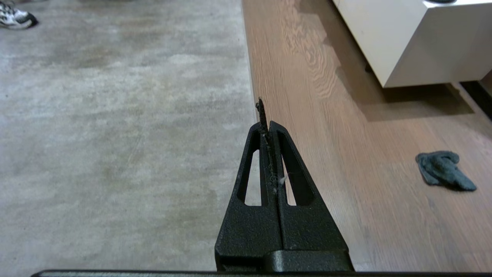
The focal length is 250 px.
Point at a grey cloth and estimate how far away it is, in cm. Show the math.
Location: (441, 173)
Opposite edges: (444, 186), (448, 151)
Apparent span = sqrt((448 - 444)^2 + (186 - 151)^2) = 35 px
Actual span: about 11.5 cm
Depth = focal length * actual span / apparent span = 250 * 11.5 / 35 = 82.1 cm
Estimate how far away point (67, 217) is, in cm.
76.5
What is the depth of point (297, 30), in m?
1.297
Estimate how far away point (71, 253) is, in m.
0.709
